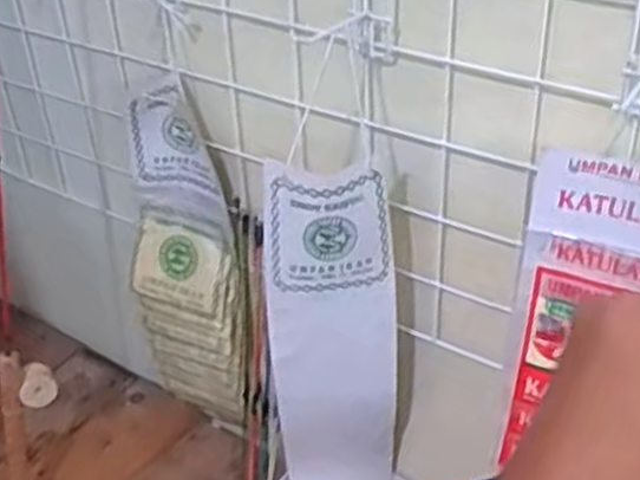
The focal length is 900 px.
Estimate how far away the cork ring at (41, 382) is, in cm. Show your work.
Edges: (36, 361), (36, 409)
Real size ≈ 4.1 cm
Apparent size = 409 − 361 = 48 px
Depth = focal length × real size ÷ apparent size = 900 × 4.1 ÷ 48 = 76.9 cm
